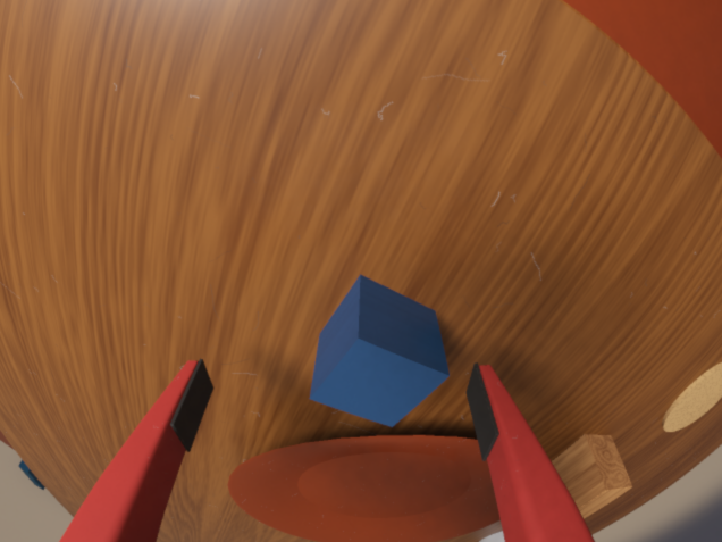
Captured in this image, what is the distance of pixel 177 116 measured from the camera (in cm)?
10.9

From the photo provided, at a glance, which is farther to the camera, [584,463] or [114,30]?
[584,463]

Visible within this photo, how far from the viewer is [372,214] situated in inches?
5.09

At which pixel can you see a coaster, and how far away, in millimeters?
[699,397], 201 millimeters

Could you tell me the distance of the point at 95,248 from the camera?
5.44 inches

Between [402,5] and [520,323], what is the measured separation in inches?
5.48

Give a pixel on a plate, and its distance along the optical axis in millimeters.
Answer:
(370, 490), 244 millimeters

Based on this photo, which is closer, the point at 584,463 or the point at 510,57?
the point at 510,57

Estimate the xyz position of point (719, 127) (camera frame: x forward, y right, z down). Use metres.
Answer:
(0.752, 1.269, -0.496)

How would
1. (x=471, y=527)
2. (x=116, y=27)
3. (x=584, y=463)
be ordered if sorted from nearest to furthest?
(x=116, y=27)
(x=584, y=463)
(x=471, y=527)

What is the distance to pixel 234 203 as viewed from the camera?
0.419ft

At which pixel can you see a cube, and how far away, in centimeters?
(378, 355), 11.6 centimeters

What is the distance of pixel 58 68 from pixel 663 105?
0.245 metres

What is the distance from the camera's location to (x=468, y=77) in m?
0.102

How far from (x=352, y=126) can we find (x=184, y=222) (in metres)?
0.076

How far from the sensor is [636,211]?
0.124 m

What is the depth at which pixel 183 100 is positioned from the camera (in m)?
0.106

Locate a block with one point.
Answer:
[593, 472]

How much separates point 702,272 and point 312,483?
296 millimetres

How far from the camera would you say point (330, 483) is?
0.781 feet

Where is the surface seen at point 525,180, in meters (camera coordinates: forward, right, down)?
(0.120, 0.060, -0.033)
